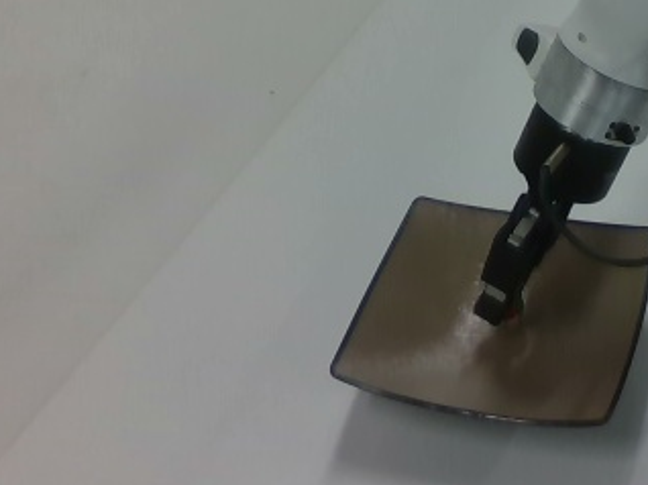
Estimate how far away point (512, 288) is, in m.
0.873
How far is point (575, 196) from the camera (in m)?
0.855
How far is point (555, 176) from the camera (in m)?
0.848
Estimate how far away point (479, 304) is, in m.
0.923
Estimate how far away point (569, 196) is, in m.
0.854
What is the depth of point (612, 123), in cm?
81.9
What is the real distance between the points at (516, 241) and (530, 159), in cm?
5.7
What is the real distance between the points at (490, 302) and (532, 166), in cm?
12.0
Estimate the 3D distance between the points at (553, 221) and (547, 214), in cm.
2.2
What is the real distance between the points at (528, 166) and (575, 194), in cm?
3.8
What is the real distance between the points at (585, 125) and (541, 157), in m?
0.046
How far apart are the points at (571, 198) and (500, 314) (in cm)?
12.2
